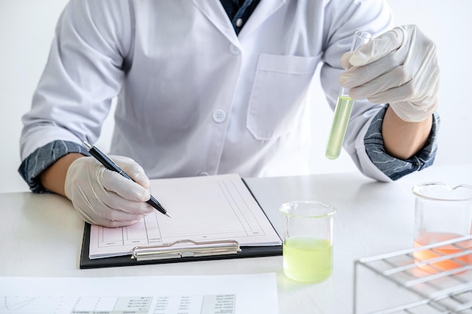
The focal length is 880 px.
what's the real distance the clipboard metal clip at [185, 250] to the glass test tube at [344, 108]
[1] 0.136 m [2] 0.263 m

[2]

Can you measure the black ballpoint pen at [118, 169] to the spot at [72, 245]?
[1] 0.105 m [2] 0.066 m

[1]

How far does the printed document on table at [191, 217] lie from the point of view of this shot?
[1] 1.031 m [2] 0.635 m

[1]

